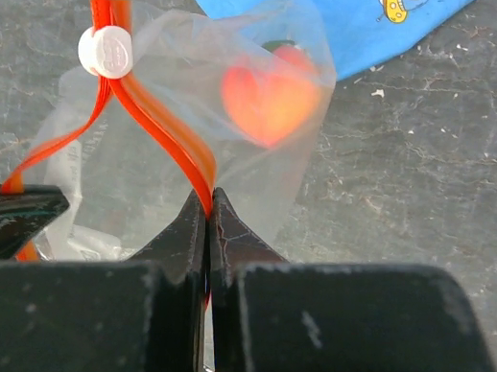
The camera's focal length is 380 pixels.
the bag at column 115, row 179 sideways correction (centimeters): 11.3 to the left
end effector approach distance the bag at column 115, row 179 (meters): 0.171
